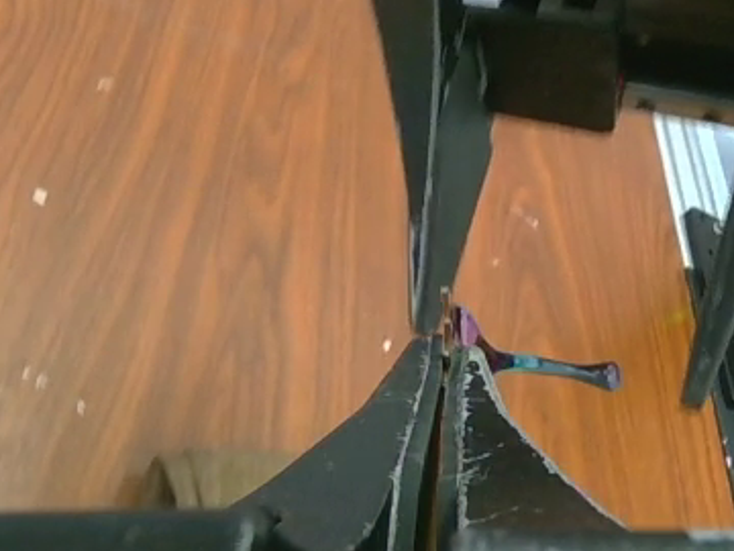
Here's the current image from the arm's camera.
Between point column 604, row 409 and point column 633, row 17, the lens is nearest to point column 633, row 17.
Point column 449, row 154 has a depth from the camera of 20.8 cm.
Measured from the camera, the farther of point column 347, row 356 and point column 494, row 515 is point column 347, row 356.
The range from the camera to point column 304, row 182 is 49.7 cm.
